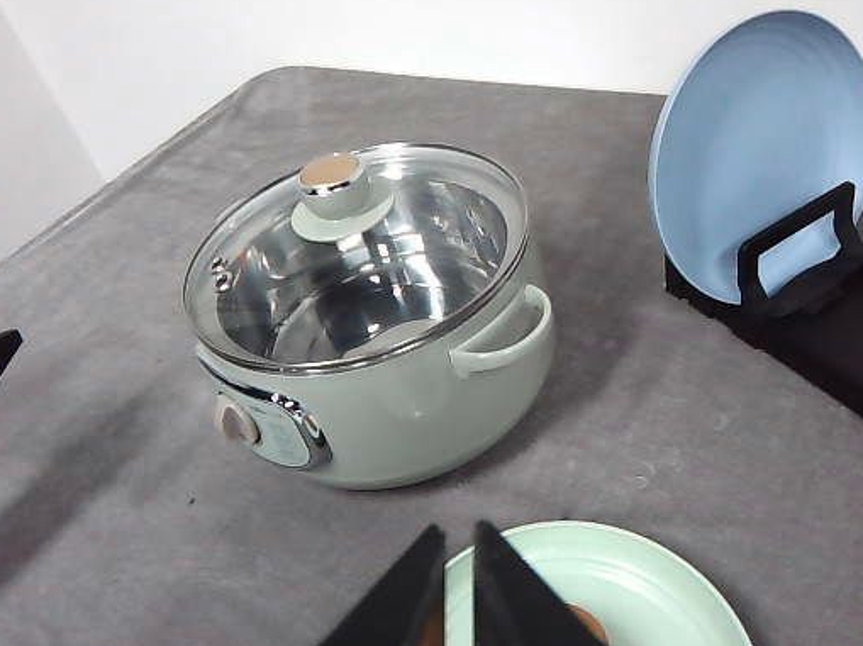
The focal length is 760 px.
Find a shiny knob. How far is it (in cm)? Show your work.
Pixel: (233, 419)
Opposite edges: (216, 405), (255, 444)
Apparent size = sqrt((255 - 216)^2 + (444 - 405)^2) = 55 px
Actual size ≈ 3.4 cm
Distance from the camera = focal length * actual size / apparent size = 760 * 3.4 / 55 = 47.0 cm
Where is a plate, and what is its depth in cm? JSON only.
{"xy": [768, 122], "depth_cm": 56.0}
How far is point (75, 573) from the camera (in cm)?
54.6
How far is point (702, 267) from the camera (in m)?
0.561
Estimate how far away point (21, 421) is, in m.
0.678
